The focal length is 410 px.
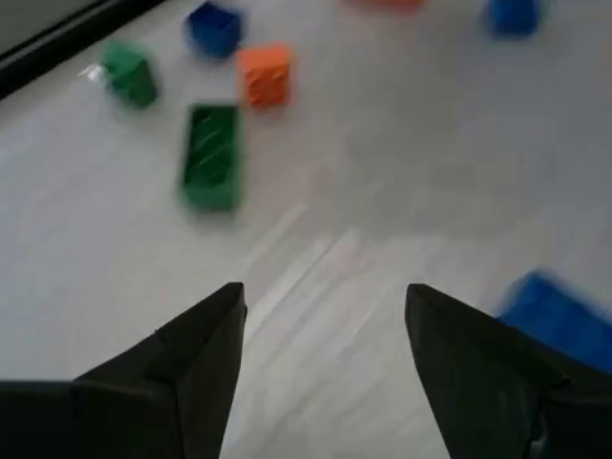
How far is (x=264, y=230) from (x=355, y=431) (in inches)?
4.50

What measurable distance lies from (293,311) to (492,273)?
0.368ft

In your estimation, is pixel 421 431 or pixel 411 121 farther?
pixel 411 121

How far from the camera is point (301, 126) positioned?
10.93 inches

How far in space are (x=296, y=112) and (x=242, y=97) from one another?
4.0 cm

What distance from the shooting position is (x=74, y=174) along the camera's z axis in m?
0.248

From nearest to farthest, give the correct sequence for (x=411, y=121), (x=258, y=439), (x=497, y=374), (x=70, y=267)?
(x=497, y=374) < (x=258, y=439) < (x=70, y=267) < (x=411, y=121)

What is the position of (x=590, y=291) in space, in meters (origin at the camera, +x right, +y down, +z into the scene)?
(0.153, 0.033, 0.233)

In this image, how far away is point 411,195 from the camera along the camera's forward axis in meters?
0.256

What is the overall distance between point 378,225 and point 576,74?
20.4 cm

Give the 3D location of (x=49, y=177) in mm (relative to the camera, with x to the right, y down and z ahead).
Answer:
(-161, -32, 246)

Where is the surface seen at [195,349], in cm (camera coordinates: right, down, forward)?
(-1.9, 2.1, 6.9)

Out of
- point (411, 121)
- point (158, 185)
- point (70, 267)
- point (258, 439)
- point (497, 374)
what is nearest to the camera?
point (497, 374)

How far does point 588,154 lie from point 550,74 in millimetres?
74

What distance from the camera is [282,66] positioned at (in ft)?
0.856

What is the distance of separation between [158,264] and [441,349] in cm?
17.6

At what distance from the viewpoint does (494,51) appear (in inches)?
12.78

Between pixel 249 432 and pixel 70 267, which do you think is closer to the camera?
pixel 249 432

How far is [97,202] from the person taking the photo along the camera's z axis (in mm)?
240

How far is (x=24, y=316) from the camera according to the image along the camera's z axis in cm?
20.5

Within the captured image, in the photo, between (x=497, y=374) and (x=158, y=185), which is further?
(x=158, y=185)

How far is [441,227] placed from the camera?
247mm

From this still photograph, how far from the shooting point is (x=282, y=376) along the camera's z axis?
20.0 cm
